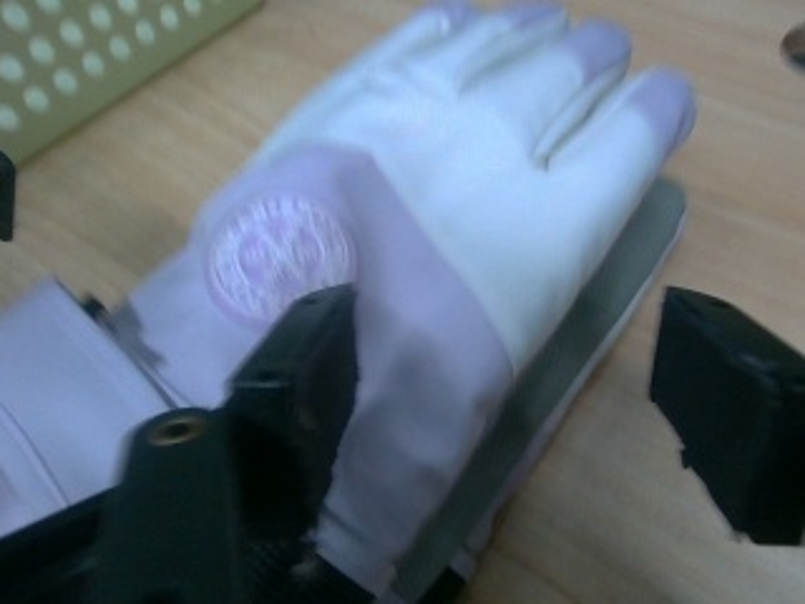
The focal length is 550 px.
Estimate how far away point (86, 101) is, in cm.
26.0
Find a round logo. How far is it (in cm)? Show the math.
Position in the image: (277, 260)
Opposite edges: (212, 289), (338, 222)
Apparent size = √((338 - 212)² + (289 - 222)²) = 143 px
True size ≈ 2.4 cm
Depth = focal length × true size / apparent size = 550 × 2.4 / 143 = 9.2 cm
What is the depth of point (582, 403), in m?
0.166
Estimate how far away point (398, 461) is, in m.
0.084
